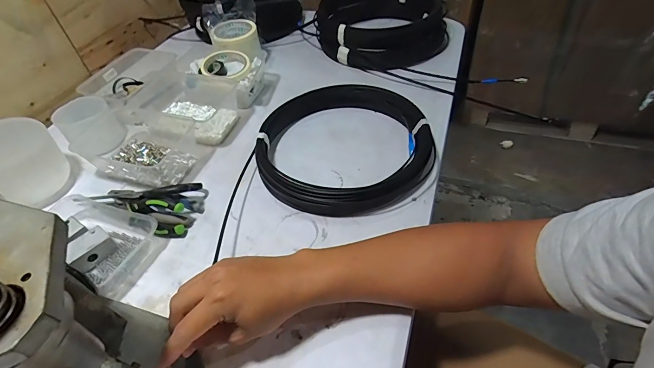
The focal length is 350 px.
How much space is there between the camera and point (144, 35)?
3.295 feet

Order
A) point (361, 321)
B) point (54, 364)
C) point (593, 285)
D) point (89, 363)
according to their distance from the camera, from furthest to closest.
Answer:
point (361, 321), point (593, 285), point (89, 363), point (54, 364)

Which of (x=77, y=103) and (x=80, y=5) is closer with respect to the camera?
(x=77, y=103)

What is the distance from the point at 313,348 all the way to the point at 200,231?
0.24 m

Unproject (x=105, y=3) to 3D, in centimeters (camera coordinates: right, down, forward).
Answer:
(-55.9, -45.6, 89.1)

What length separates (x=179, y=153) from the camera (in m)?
0.62

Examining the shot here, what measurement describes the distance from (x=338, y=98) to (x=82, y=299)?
48.6cm

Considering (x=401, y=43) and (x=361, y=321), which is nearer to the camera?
(x=361, y=321)

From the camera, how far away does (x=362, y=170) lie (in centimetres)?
55.8

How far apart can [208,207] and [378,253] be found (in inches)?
11.42

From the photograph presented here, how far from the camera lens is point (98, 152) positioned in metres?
0.63

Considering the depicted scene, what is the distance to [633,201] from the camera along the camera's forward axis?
27.9 cm

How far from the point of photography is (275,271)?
1.158 feet

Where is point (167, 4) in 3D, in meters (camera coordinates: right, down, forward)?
(-0.480, -0.541, 1.062)

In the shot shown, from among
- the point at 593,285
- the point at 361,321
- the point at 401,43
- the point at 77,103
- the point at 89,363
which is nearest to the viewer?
the point at 89,363

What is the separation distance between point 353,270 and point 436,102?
0.42 m

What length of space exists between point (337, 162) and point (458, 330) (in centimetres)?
31.2

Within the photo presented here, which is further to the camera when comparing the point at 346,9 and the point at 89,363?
the point at 346,9

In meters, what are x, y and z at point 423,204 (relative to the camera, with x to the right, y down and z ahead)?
(0.139, 0.030, 0.505)

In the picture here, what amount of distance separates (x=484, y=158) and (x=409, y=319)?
131.7 cm

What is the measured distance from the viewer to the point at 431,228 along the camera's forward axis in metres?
0.40

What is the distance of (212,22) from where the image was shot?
2.368 ft

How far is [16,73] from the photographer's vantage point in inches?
29.04
